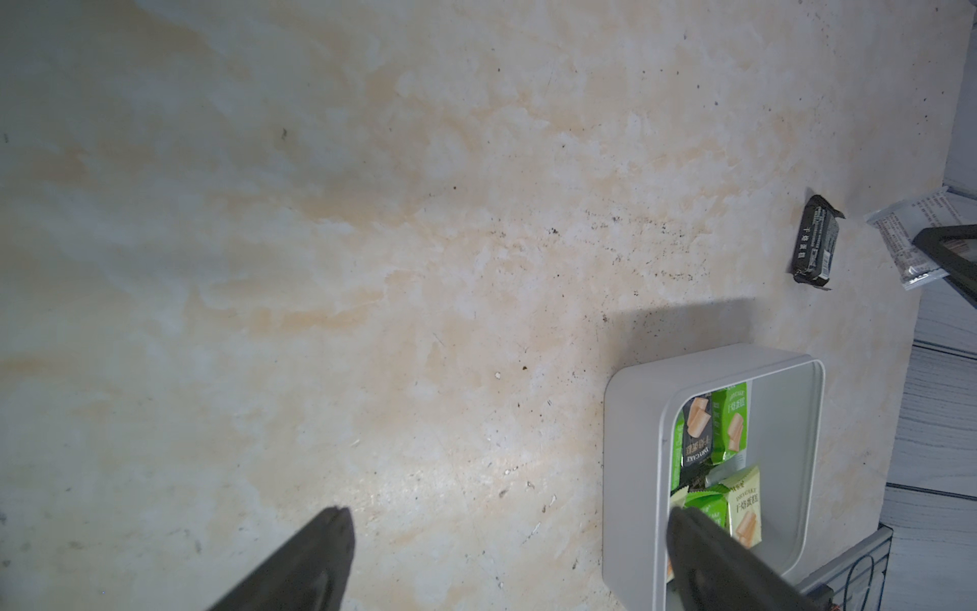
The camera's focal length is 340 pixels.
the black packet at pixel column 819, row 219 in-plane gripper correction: 316 millimeters right, then 15 millimeters up
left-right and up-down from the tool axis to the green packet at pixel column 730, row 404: 203 millimeters right, then 109 millimeters down
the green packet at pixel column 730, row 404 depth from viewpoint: 292 millimeters
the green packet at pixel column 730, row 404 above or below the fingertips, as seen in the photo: above
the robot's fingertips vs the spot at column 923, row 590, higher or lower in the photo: higher
